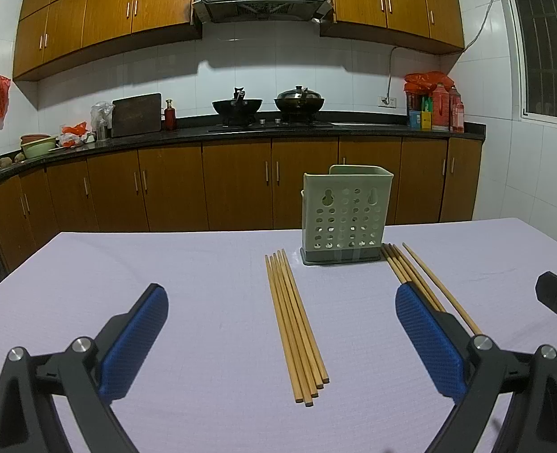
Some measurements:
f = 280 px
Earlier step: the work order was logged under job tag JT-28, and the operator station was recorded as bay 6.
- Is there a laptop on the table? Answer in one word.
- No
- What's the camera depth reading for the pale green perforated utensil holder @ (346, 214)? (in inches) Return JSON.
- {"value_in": 15.7}
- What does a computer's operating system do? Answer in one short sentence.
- It manages the computer's hardware and lets programs run.
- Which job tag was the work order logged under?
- Job tag JT-28
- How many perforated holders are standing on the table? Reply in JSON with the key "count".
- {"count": 1}
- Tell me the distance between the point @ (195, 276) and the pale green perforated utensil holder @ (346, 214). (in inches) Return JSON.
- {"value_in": 9.7}
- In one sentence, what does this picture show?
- A kitchen with brown wooden cabinets and a dark countertop, seen behind a pale table holding wooden sticks and a perforated holder, with black and blue gripper fingers in the foreground.
